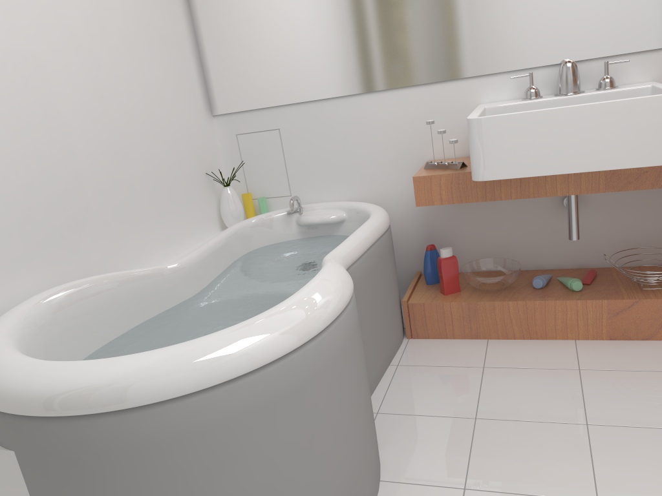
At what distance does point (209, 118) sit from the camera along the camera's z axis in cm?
282

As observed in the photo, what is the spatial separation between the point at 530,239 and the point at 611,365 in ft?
2.26

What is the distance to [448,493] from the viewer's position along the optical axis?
157 centimetres

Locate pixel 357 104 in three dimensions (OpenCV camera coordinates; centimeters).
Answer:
(12, -65, 260)

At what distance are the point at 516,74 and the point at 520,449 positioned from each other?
1.48 m

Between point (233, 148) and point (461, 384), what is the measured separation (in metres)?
1.59

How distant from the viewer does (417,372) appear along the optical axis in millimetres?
2209

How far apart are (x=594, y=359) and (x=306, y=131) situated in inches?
62.0

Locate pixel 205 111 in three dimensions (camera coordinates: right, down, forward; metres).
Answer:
(-0.61, -0.66, 2.78)

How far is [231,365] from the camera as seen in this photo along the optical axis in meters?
1.15

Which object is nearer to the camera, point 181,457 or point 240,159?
point 181,457

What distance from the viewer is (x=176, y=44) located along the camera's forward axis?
8.47 ft

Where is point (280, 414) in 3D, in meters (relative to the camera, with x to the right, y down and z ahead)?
(-0.11, 0.36, 1.23)

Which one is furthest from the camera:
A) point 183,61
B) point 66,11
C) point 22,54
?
point 183,61

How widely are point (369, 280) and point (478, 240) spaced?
76 centimetres

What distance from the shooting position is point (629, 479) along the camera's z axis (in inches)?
59.5

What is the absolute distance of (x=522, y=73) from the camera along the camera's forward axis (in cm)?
234

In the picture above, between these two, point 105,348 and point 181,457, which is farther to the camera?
point 105,348

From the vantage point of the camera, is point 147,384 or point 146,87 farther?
point 146,87

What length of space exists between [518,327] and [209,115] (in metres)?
1.74

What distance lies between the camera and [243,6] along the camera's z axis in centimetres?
261

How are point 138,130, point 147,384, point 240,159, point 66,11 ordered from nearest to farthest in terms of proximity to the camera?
point 147,384, point 66,11, point 138,130, point 240,159

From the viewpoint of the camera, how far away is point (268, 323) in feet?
4.03
